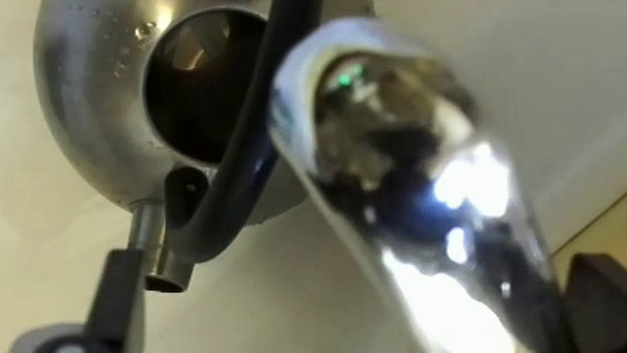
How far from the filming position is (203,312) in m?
0.51

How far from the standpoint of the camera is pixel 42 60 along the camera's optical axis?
1.245 feet

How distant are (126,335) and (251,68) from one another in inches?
9.42

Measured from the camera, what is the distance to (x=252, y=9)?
0.35 m

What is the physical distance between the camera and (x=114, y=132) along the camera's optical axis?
0.36 meters

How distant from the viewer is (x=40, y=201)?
1.563ft

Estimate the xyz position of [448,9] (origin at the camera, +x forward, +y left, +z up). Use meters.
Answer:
(0.499, -0.082, 0.103)

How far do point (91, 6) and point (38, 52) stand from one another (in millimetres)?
52

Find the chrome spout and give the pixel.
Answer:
[450, 229]

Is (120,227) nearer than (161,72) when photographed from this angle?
No

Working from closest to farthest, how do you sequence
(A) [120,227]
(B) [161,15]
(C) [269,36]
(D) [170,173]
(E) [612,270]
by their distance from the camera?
1. (E) [612,270]
2. (C) [269,36]
3. (B) [161,15]
4. (D) [170,173]
5. (A) [120,227]

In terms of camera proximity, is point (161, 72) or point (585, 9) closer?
point (161, 72)

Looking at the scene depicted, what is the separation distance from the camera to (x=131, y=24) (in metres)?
0.34

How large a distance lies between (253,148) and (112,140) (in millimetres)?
131

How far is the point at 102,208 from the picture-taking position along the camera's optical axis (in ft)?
1.60

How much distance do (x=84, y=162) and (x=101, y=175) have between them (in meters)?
0.01

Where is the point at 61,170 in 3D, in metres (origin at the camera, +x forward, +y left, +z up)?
(0.474, 0.161, 0.004)

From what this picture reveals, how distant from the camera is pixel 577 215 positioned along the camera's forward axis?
1.291 ft
